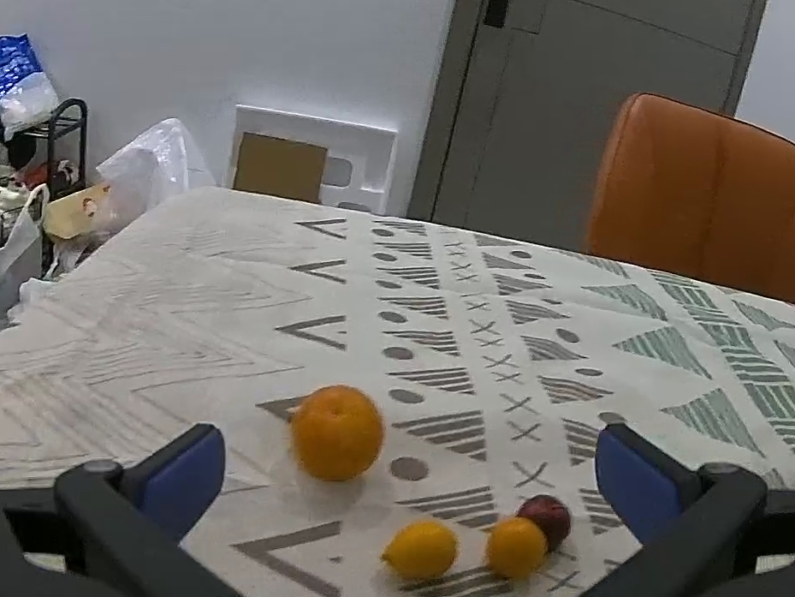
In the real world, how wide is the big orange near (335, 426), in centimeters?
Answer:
Approximately 4.0 centimeters.
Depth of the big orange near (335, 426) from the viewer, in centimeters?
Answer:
Roughly 26.6 centimeters.
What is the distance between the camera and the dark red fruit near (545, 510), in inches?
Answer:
Close to 10.2 inches.
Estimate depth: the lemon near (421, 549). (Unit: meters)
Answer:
Approximately 0.230 meters.
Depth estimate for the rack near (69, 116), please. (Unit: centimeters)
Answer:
Close to 163.8 centimeters.
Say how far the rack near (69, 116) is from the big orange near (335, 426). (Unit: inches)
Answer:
Straight line: 69.8 inches.
